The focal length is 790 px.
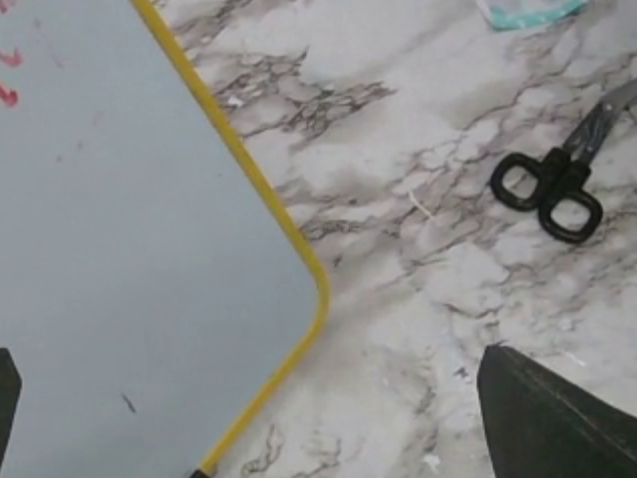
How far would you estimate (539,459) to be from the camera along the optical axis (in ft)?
0.381

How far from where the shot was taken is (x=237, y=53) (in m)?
0.462

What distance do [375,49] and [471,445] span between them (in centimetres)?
23.5

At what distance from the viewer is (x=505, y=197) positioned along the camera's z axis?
428 mm

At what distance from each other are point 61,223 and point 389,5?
0.289 metres

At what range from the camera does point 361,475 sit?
363 mm

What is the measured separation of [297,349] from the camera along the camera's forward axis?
359 millimetres

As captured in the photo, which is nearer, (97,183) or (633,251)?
(97,183)

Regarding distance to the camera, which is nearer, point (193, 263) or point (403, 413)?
point (193, 263)

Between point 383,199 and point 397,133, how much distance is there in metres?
0.043

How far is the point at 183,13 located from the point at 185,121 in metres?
0.201

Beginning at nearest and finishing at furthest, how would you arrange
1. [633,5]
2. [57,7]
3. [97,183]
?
[57,7] < [97,183] < [633,5]

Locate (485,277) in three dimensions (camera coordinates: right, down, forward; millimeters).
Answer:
(86, 20, 412)

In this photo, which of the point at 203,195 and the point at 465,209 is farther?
the point at 465,209

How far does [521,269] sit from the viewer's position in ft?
1.362

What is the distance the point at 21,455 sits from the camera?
0.894 feet

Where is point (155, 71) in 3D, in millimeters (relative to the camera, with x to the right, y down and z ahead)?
(-59, -61, 283)

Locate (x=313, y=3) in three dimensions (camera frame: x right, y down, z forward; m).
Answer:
(-0.003, -0.143, 0.482)

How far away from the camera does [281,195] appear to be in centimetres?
42.4

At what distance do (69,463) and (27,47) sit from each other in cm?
15.0

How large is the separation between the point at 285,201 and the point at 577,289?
0.160 metres

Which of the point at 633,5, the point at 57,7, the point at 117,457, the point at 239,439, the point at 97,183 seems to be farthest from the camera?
the point at 633,5

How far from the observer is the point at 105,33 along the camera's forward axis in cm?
26.7
